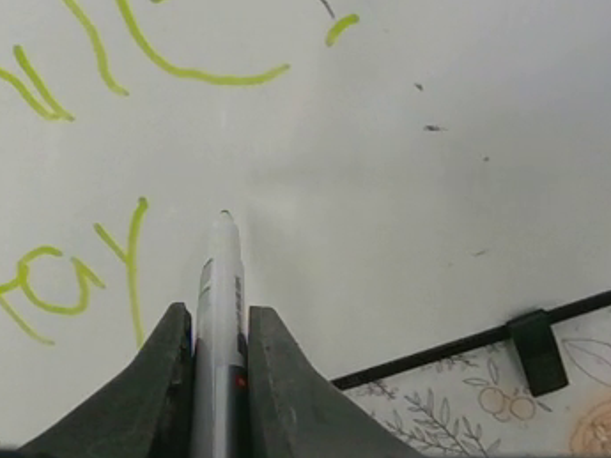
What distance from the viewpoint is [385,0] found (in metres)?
0.22

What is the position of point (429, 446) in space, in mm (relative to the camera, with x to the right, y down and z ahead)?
(44, 79, 281)

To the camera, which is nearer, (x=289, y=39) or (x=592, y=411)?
(x=289, y=39)

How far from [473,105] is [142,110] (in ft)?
0.33

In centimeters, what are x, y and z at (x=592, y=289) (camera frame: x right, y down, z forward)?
(9.6, 2.0, 26.9)

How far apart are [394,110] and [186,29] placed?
2.66 inches

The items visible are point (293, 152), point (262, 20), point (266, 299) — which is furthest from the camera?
point (266, 299)

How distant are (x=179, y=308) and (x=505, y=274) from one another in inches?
6.00

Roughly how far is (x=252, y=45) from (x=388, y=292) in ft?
0.32

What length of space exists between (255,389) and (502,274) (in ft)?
0.57

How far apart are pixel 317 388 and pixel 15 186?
0.17 m

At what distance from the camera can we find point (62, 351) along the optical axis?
262 mm

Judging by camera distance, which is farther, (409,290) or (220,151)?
(409,290)

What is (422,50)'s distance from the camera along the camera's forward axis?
231 mm

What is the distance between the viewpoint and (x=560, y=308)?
0.27 meters

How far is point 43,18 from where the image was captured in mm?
214

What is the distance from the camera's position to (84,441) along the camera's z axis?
81mm

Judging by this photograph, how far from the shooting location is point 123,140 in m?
0.23

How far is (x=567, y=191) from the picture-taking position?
10.01 inches

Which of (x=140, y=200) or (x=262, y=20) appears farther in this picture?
(x=140, y=200)

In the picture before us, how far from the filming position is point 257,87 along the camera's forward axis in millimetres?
232

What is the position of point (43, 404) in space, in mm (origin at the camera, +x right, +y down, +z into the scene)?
(-96, 64, 272)

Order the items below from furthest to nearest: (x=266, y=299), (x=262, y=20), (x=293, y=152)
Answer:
(x=266, y=299) > (x=293, y=152) > (x=262, y=20)
